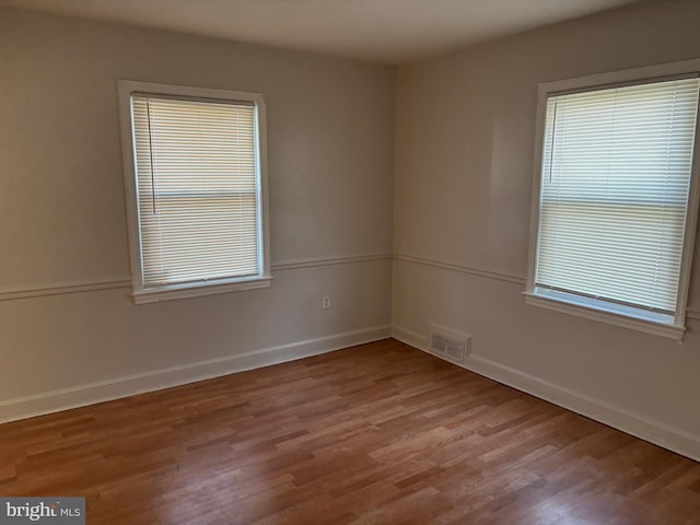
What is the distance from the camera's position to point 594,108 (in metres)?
3.02

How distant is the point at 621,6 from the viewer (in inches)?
110

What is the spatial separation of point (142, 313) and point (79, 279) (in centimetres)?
47

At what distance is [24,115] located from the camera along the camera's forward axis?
9.75 ft

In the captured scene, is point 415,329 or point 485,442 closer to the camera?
point 485,442

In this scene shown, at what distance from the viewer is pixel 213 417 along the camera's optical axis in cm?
321

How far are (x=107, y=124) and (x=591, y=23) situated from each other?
306cm

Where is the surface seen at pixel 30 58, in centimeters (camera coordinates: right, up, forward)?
(-189, 121, 294)

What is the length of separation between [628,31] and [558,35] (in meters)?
0.44

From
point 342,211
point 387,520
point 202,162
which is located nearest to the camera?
point 387,520

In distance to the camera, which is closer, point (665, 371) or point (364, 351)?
point (665, 371)

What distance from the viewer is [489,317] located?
3.83 metres

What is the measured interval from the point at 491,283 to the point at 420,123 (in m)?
1.52

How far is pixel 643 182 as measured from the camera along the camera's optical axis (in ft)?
9.27

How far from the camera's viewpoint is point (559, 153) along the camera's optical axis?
3.24m

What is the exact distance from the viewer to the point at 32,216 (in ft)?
10.0

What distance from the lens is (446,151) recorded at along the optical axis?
4039 mm

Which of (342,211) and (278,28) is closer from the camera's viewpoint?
(278,28)

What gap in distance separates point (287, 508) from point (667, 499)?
1819mm

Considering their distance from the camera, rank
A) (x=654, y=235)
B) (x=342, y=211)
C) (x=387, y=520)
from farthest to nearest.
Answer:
1. (x=342, y=211)
2. (x=654, y=235)
3. (x=387, y=520)

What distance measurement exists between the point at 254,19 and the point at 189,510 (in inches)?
108

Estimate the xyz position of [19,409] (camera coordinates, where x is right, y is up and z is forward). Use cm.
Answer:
(-210, -93, 316)

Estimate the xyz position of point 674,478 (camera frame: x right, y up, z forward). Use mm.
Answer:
(1660, -1106, 2549)
